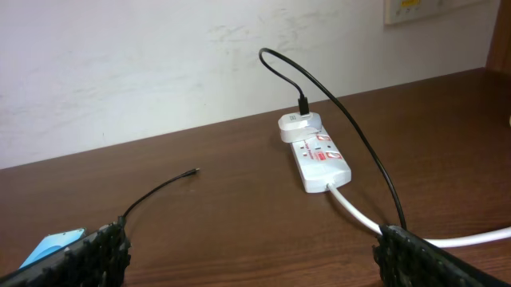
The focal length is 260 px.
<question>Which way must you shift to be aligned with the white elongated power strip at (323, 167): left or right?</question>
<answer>right</answer>
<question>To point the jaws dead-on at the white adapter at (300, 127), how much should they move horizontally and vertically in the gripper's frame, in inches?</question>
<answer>2.9in right; 3.1in down</answer>
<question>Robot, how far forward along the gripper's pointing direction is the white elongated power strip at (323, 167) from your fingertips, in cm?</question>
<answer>23.7cm</answer>
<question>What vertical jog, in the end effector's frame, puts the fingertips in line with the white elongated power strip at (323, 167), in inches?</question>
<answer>4.2in down</answer>
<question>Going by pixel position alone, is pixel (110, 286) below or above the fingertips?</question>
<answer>below</answer>
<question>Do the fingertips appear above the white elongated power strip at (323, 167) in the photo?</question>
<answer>no</answer>
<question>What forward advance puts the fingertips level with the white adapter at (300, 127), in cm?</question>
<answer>31.9cm</answer>
